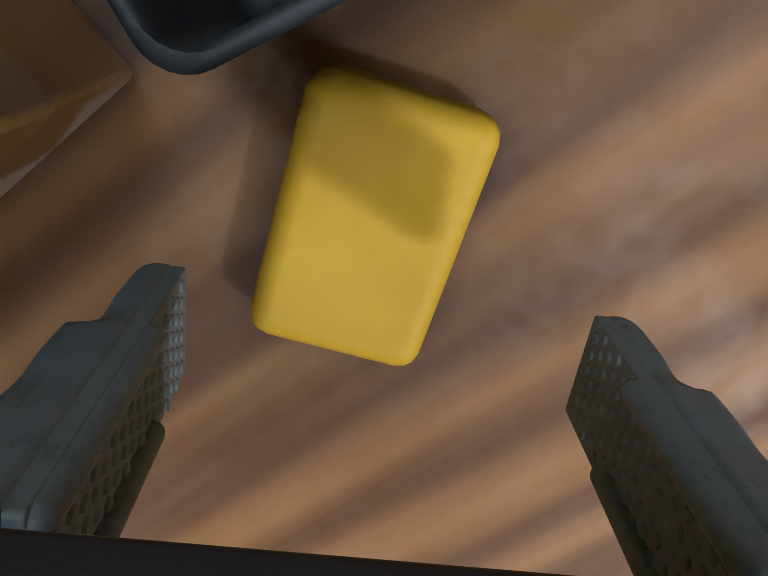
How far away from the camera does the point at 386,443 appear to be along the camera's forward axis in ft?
0.84

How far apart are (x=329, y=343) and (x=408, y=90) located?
8.5cm

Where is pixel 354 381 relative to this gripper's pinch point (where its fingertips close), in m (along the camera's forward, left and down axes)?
(0.090, 0.012, 0.023)

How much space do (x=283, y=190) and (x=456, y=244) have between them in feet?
0.18

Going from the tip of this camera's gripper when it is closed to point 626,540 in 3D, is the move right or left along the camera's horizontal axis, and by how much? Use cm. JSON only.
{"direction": "right", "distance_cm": 4.4}

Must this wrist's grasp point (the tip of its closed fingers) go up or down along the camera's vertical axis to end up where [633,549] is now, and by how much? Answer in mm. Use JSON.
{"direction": "down", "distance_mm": 35}

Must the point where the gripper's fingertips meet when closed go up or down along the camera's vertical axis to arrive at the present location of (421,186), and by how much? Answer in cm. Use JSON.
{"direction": "up", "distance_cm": 4.3}

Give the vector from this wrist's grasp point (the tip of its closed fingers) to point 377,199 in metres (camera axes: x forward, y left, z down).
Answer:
(0.037, 0.003, -0.039)

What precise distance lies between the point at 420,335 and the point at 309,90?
0.09 metres

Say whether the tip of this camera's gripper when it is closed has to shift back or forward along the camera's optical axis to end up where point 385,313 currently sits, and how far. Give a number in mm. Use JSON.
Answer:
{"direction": "forward", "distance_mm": 54}

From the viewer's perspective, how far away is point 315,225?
0.19 metres

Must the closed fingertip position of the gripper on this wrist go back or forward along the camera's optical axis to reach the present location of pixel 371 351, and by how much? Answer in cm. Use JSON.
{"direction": "forward", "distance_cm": 6.0}

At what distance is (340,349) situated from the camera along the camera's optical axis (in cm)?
21.4

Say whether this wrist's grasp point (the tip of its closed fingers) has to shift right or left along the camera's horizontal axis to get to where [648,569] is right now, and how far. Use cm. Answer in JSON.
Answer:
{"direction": "right", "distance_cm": 4.6}

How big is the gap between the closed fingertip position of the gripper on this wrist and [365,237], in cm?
5.1

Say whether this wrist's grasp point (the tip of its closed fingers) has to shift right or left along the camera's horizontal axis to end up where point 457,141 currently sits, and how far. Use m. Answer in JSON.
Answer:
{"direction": "right", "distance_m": 0.020}

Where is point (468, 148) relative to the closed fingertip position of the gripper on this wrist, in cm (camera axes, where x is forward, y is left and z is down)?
(3.1, -2.4, -5.3)

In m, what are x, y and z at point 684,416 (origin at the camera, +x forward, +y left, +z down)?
(0.115, -0.054, 0.023)

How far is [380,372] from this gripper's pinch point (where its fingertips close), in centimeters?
9.1

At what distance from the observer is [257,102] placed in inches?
7.80
